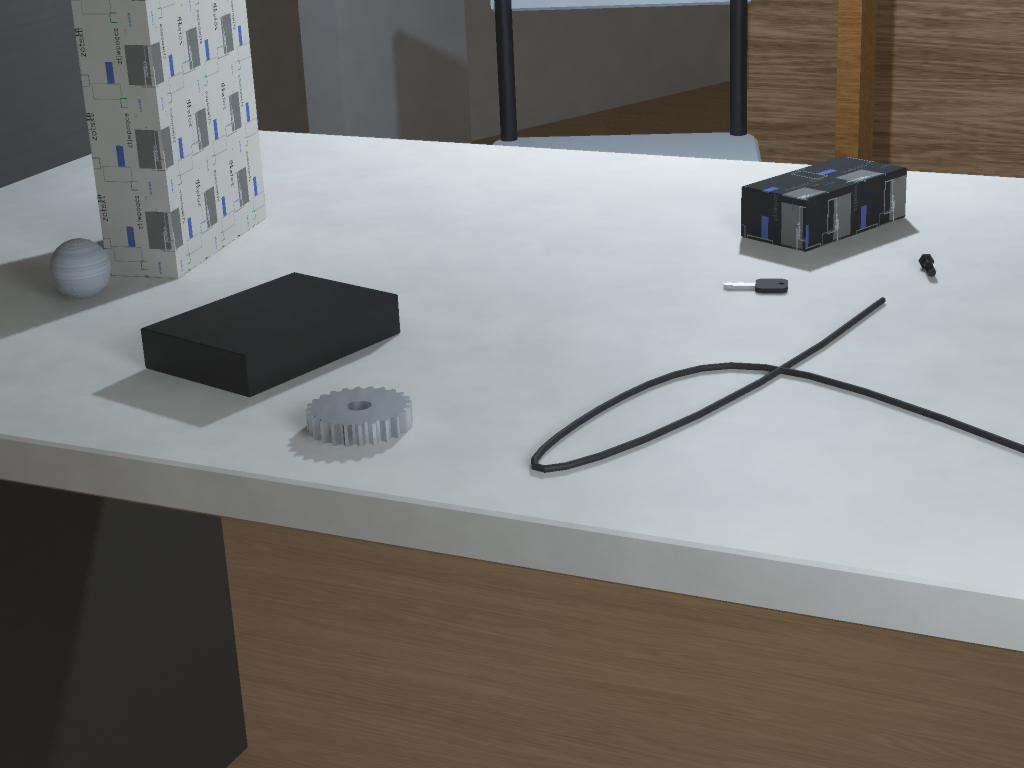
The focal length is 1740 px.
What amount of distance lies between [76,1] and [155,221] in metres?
0.16

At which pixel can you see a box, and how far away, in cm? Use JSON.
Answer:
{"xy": [270, 333], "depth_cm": 106.9}

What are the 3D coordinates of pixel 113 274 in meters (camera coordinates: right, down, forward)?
(-0.295, -0.081, 1.290)

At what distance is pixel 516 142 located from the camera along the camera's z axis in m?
2.89

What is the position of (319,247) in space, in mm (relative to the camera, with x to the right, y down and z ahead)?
(-148, -105, 1336)

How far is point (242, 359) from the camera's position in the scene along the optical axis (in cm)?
103.6

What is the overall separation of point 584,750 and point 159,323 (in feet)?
3.52

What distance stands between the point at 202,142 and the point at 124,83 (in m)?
0.09

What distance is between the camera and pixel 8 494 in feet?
5.30

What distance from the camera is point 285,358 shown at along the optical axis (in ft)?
3.48

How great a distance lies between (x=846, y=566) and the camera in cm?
80.7

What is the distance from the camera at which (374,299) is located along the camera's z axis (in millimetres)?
1122

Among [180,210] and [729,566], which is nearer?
[729,566]

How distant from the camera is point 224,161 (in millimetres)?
1340

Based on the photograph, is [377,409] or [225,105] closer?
[377,409]

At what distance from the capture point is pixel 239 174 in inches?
53.83

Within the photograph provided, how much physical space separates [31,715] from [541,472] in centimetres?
93.9
